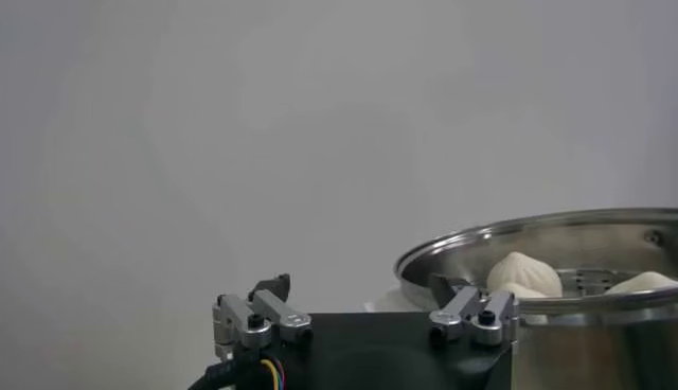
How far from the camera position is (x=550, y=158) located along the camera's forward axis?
67.2 cm

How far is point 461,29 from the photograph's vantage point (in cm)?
64.5

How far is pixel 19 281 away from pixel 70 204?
0.505ft

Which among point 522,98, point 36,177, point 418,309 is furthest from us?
point 522,98

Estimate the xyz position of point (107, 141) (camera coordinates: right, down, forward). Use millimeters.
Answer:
(-399, -96, 586)

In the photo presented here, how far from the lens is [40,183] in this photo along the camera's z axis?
577mm

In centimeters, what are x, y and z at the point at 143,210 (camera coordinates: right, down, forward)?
(-34.4, 2.1, 59.8)

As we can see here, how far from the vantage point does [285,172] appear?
2.044ft

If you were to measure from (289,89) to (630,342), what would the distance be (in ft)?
1.85

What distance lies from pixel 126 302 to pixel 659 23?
1124mm

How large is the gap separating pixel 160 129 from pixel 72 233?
0.23 metres

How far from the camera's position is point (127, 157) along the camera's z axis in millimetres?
591

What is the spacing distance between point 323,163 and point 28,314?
0.56 m

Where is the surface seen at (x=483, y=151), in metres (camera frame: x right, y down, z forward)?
(0.269, -0.090, 0.661)

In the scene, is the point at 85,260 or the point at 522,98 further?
the point at 522,98

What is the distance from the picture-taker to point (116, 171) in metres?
0.59

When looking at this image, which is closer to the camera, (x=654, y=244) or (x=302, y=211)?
(x=654, y=244)

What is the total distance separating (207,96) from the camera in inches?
23.65

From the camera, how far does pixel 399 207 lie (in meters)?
0.65

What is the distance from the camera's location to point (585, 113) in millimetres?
672

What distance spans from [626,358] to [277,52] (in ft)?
1.99

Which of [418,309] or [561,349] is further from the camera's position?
[418,309]

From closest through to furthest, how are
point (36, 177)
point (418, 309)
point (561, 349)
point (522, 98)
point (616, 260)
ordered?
point (561, 349) < point (418, 309) < point (616, 260) < point (36, 177) < point (522, 98)
